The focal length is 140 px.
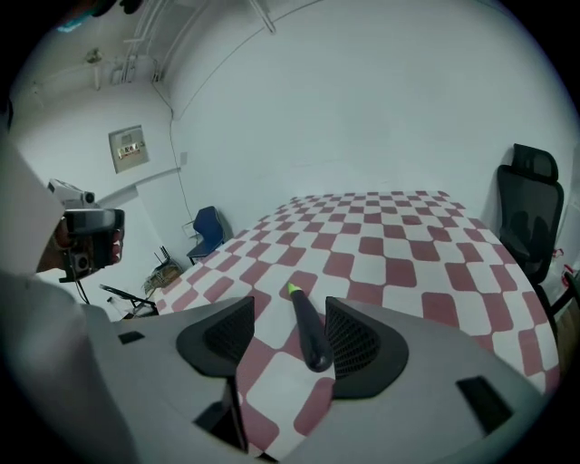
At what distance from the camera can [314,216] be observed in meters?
0.58

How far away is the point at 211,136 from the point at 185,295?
4.653 ft

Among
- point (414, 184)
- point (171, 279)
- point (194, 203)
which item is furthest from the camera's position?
point (194, 203)

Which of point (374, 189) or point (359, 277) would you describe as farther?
point (374, 189)

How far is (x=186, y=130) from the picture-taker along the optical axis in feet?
3.92

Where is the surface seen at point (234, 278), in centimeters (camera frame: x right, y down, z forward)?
(-15.0, 13.0, 34.1)

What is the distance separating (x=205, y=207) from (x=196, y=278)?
1435 millimetres

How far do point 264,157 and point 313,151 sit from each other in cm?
38.3

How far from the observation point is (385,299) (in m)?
0.19

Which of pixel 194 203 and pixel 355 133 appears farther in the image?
pixel 194 203

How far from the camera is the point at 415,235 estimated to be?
0.30 meters

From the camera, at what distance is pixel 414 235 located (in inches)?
12.01

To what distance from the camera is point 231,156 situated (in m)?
1.07

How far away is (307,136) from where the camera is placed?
73.0 cm

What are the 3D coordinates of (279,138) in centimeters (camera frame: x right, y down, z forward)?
(-7.2, -61.9, 81.3)

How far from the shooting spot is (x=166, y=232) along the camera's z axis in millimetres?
1465

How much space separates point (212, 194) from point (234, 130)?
2.684 feet

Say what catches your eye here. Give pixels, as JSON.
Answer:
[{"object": "eggplant", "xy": [307, 330]}]
